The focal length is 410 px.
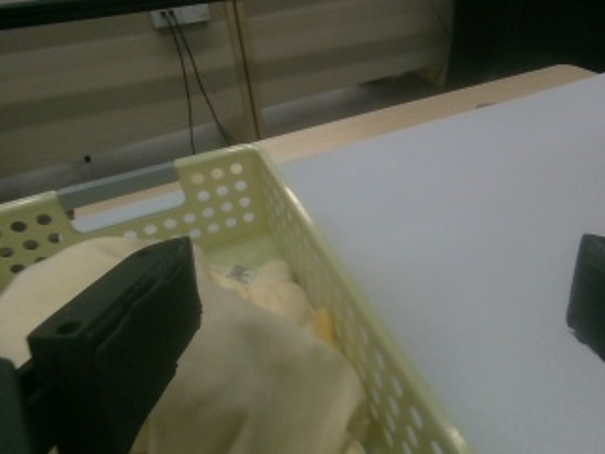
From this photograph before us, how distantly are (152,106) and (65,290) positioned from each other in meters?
1.341

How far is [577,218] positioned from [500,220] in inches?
2.77

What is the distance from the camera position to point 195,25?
1.314 m

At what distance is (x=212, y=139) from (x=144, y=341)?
1.545m

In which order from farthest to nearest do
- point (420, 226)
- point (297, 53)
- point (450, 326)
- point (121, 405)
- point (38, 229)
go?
point (297, 53) > point (420, 226) > point (38, 229) > point (450, 326) > point (121, 405)

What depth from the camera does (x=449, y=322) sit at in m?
0.278

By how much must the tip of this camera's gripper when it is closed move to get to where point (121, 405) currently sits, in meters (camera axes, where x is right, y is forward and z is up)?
(-0.049, -0.045, -0.021)

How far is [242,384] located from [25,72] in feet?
4.396

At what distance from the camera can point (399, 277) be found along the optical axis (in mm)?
316

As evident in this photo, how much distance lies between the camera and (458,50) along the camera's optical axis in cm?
157.1

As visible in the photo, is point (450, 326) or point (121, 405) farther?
point (450, 326)

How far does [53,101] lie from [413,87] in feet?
4.958

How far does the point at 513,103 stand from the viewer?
0.529 meters

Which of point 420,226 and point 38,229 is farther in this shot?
point 420,226

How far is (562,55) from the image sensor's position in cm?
125.0

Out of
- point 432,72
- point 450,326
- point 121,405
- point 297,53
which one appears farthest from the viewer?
point 432,72

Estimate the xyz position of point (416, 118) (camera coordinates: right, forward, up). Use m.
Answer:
(0.159, 0.557, 0.151)

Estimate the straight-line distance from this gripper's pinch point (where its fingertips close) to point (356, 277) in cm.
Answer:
21.2

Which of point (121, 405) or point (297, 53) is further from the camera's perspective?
point (297, 53)

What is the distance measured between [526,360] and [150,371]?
0.251 meters

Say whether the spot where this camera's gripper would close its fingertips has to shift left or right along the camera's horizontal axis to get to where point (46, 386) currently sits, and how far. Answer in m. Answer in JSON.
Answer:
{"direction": "left", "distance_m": 0.057}

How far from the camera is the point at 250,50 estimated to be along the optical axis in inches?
56.67

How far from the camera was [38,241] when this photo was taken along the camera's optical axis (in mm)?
305

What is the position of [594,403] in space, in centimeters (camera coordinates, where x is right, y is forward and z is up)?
(17.1, 22.3, -10.4)

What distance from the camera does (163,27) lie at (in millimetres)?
1265

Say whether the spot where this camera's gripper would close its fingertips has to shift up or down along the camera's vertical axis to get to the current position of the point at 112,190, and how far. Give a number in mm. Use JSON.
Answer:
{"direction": "up", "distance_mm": 34}

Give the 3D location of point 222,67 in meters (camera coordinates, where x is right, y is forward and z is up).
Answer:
(-0.267, 1.414, 0.539)
